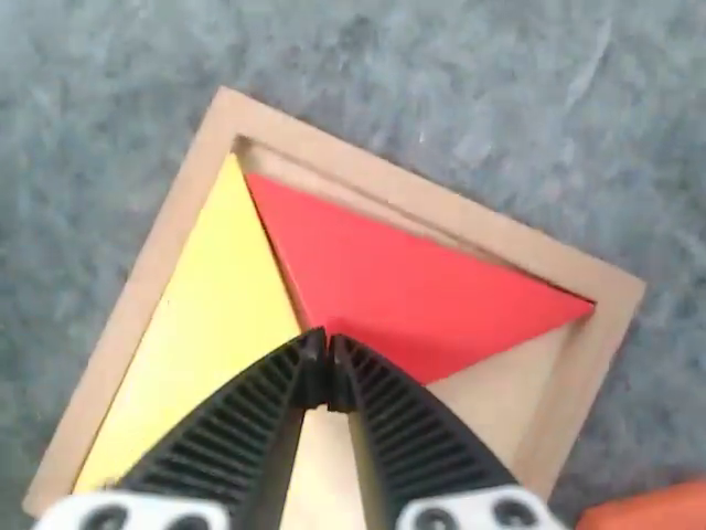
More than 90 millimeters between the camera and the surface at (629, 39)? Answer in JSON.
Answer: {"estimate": true}
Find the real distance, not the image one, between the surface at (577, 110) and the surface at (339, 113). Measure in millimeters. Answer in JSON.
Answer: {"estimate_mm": 67}
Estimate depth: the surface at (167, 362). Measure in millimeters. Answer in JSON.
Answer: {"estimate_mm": 133}
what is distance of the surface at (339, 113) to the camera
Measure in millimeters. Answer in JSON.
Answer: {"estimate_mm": 142}
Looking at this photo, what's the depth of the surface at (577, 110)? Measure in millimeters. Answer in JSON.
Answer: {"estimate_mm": 141}
